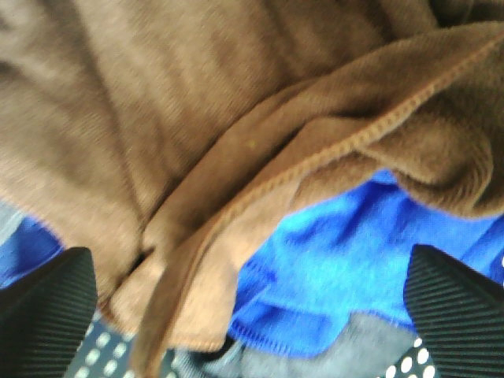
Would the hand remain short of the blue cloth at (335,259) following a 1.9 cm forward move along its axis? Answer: Yep
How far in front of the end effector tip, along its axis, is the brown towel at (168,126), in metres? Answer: 0.042
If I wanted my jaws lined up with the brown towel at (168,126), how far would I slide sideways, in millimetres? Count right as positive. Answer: -30
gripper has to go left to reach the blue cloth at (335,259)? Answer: Nope
